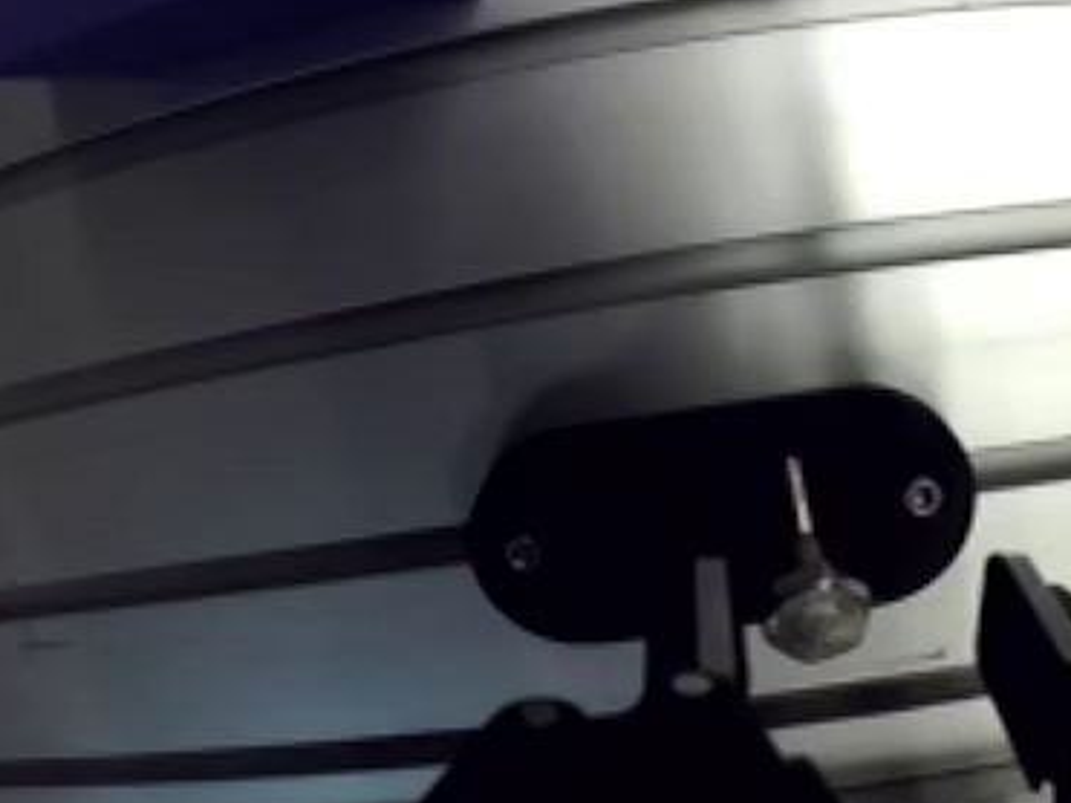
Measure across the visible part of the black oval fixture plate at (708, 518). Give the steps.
True size ≈ 10.4 cm
Edges: (468, 551), (974, 481)
Size in pixels = √((974 - 468)² + (551 - 481)²) = 511 px
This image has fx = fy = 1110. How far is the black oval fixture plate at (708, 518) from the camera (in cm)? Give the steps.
Depth = focal length × true size / size in pixels = 1110 × 10.4 / 511 = 22.6 cm
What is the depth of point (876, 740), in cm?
25.1
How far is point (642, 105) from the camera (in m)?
0.206
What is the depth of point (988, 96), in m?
0.203
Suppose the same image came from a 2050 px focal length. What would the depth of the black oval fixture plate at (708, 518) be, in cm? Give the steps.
Depth = focal length × true size / size in pixels = 2050 × 10.4 / 511 = 41.7 cm
